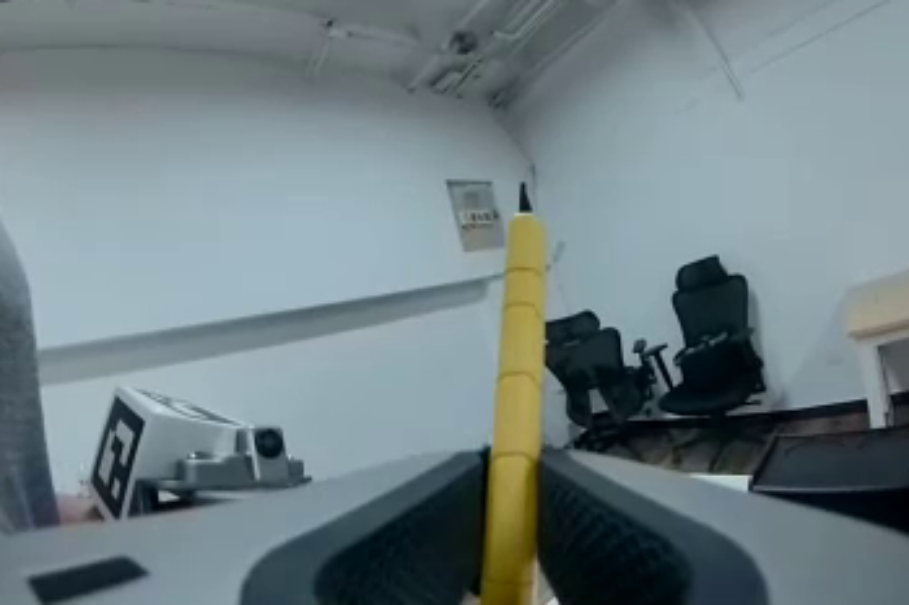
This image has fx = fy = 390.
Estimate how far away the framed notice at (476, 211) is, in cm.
289.0
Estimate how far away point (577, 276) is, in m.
3.04
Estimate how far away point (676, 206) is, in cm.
241.1
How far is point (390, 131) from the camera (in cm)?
255.4
